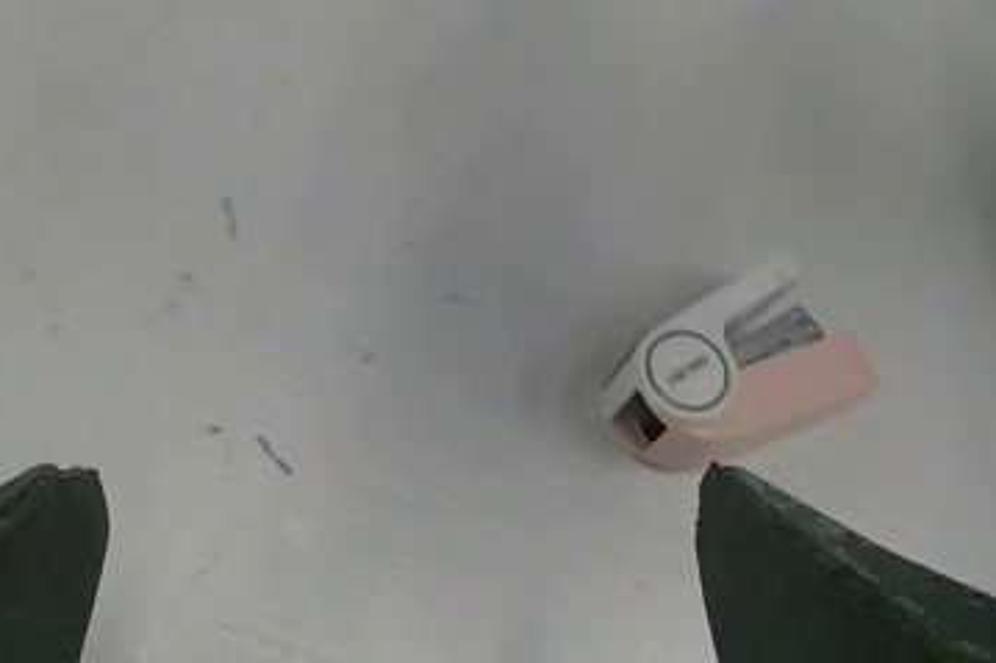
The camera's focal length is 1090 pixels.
The depth of the pink stapler located at (733, 373) is 26 centimeters.
Taking its longest dimension, the pink stapler located at (733, 373) measures about 6 centimeters.
The real-world width of the pink stapler located at (733, 373) is close to 4 centimeters.
